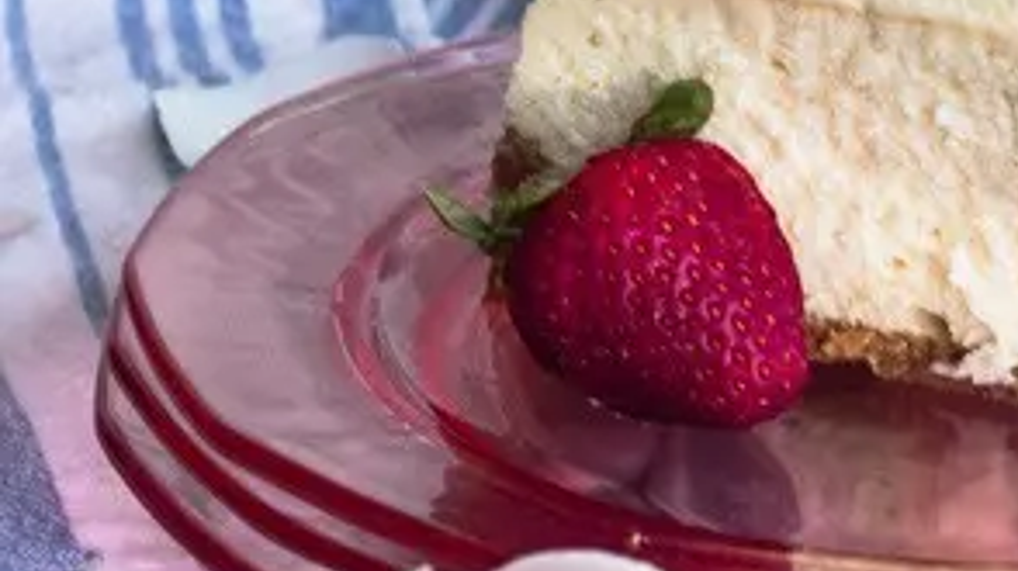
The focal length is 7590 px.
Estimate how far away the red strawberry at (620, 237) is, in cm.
85.6
